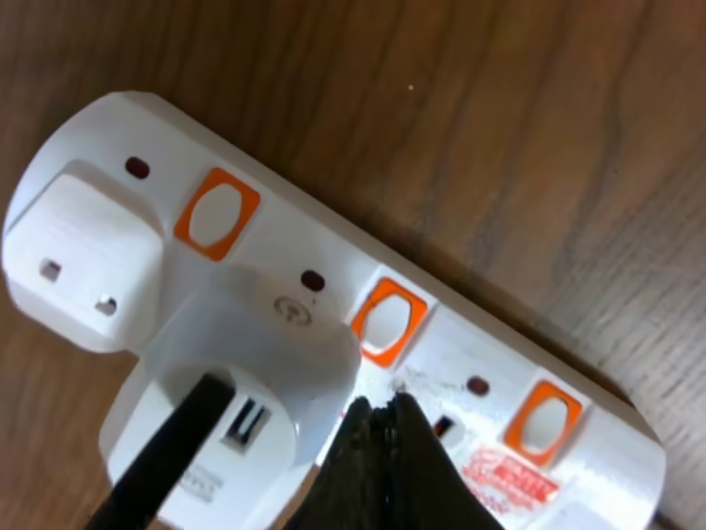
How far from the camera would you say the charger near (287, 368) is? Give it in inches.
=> 4.2 inches
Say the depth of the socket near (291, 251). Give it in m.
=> 0.134 metres
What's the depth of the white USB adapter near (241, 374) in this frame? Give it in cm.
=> 10.6 centimetres
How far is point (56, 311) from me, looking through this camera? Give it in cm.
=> 14.1 centimetres
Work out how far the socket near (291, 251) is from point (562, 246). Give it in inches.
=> 3.2 inches
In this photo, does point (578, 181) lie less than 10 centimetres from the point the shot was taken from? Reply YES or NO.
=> NO
